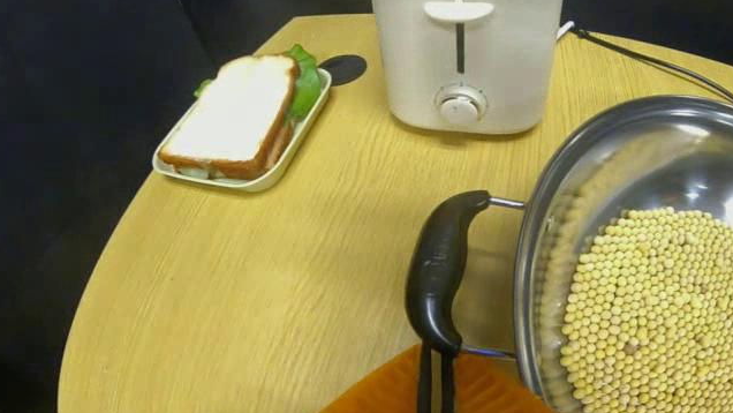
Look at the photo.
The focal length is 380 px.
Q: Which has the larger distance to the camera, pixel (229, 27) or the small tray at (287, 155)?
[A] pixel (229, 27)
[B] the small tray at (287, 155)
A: [A] pixel (229, 27)
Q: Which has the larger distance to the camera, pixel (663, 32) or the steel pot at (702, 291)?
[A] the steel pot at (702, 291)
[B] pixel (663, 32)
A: [B] pixel (663, 32)
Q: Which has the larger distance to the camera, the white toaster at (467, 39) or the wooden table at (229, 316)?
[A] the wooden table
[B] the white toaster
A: [A] the wooden table
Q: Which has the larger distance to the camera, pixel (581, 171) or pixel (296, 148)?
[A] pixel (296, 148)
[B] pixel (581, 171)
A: [A] pixel (296, 148)
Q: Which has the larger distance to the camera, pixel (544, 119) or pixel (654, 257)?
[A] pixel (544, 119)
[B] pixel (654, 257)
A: [A] pixel (544, 119)
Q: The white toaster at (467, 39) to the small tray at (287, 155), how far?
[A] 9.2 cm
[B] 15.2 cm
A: [B] 15.2 cm
